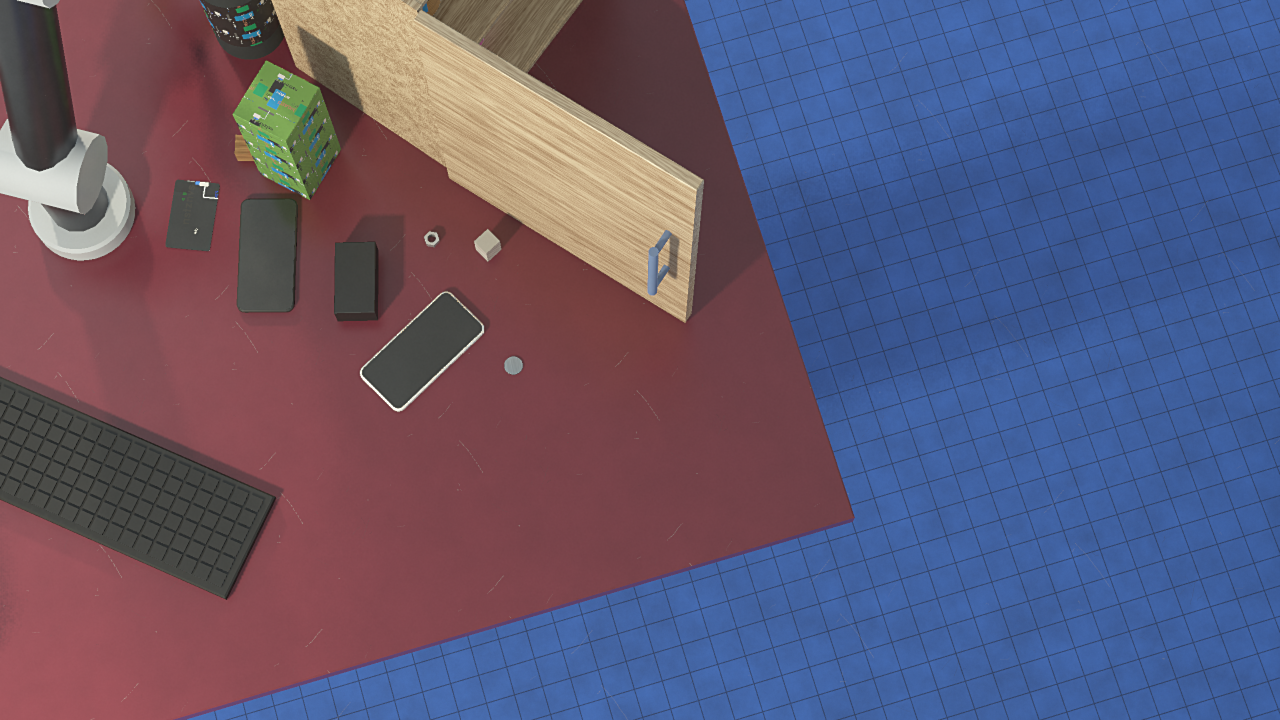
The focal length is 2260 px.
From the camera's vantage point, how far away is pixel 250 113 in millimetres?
2540

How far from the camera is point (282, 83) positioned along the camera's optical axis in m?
2.55

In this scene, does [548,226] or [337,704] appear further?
[337,704]

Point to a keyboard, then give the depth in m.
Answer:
(126, 491), 2.618 m

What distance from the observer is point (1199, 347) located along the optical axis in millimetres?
3525

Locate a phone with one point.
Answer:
(422, 351)

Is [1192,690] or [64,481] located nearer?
[64,481]

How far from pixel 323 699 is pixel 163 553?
0.83 metres

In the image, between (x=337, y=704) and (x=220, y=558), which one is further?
(x=337, y=704)

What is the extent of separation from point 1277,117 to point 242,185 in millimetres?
1755

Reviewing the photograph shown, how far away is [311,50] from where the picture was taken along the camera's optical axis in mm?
2660

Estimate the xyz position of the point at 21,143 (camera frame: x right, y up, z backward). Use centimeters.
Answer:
(-67.7, 23.7, -247.8)

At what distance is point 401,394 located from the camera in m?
2.65

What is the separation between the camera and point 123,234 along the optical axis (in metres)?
2.70

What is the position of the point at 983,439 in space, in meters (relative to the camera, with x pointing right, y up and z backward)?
(0.529, -0.122, -3.485)

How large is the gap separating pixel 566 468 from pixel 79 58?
2.591 feet

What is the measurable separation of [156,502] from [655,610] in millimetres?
1012

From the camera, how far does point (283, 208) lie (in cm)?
271.4

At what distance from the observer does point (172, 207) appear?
107.15 inches
